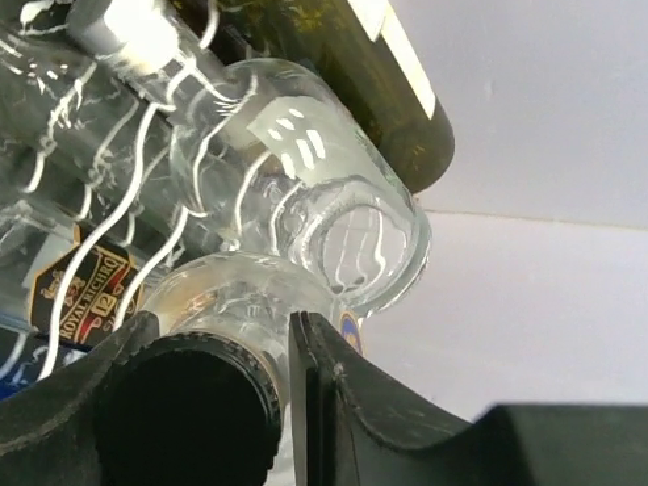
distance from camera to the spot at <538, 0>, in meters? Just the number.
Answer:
0.578
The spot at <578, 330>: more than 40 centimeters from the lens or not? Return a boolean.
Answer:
True
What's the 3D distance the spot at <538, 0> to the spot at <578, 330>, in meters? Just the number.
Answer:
0.317
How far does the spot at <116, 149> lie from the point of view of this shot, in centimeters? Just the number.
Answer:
30.6
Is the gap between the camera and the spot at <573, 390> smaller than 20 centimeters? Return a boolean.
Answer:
False
